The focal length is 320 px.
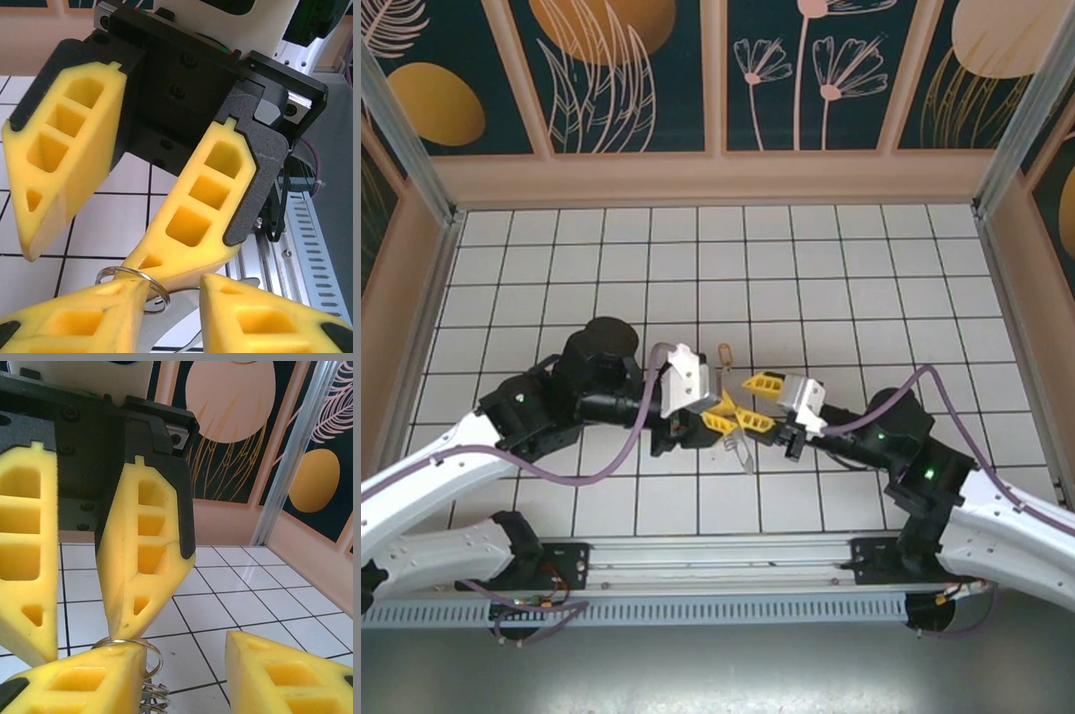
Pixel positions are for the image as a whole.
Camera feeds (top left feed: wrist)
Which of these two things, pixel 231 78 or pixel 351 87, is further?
pixel 351 87

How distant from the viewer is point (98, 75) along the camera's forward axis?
0.10 meters

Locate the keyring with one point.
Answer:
[124,270]

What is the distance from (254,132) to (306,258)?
35.2 centimetres

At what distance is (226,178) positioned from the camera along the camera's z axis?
0.10 metres

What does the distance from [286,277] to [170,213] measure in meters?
0.34

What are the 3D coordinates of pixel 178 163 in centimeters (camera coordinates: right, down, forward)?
(0.1, -0.6, 15.7)

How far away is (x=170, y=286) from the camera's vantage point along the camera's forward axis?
0.09 m

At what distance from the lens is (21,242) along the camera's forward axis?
0.287ft

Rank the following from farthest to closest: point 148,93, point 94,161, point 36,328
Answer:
point 148,93 > point 94,161 > point 36,328

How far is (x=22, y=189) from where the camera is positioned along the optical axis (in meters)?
0.09

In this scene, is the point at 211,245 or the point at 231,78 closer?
the point at 211,245

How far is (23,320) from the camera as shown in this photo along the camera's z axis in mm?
64

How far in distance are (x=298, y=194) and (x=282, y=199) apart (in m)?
0.05

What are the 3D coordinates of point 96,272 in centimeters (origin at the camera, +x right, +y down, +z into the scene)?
(-9.6, 11.5, 38.3)

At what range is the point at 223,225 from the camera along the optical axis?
0.10 meters

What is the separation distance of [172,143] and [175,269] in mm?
73

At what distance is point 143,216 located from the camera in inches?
17.21
